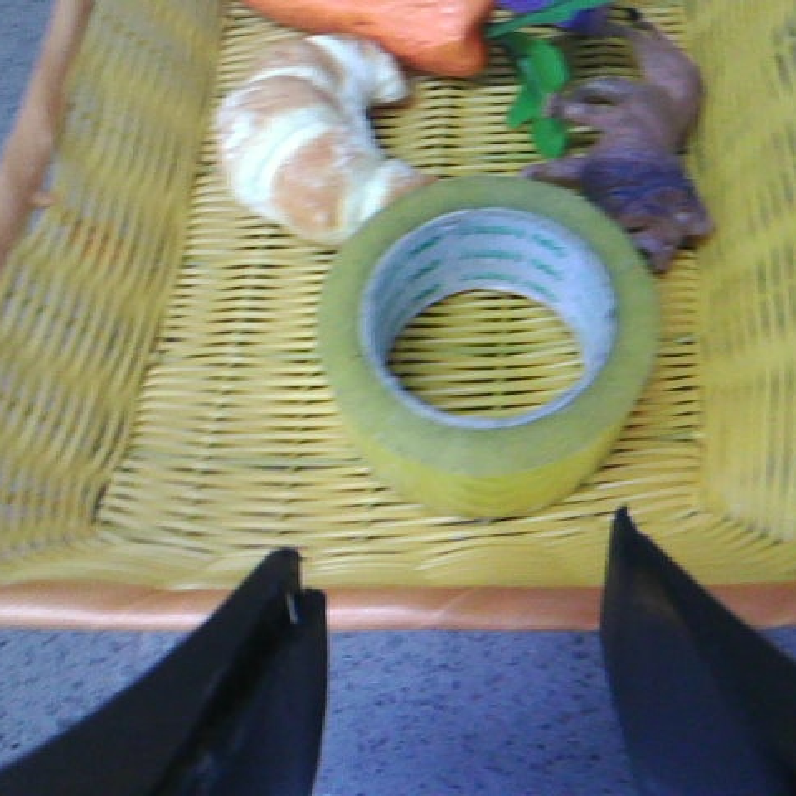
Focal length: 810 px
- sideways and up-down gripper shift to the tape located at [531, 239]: right by 2.7 cm, up by 1.5 cm
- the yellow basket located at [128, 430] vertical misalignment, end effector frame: down by 5.2 cm
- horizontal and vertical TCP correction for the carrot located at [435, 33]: left by 0.8 cm, up by 8.6 cm
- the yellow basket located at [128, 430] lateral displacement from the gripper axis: left by 11.9 cm
